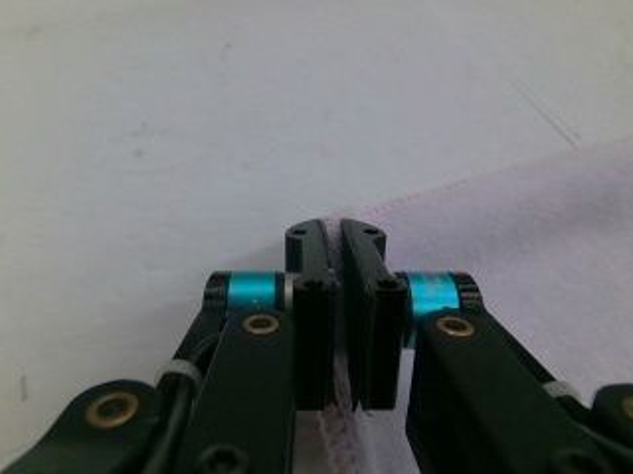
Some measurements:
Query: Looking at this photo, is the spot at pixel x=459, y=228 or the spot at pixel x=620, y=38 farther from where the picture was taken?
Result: spot at pixel x=620, y=38
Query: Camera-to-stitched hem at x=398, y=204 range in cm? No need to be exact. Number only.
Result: 13
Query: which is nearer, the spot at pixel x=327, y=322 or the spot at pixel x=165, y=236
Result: spot at pixel x=327, y=322
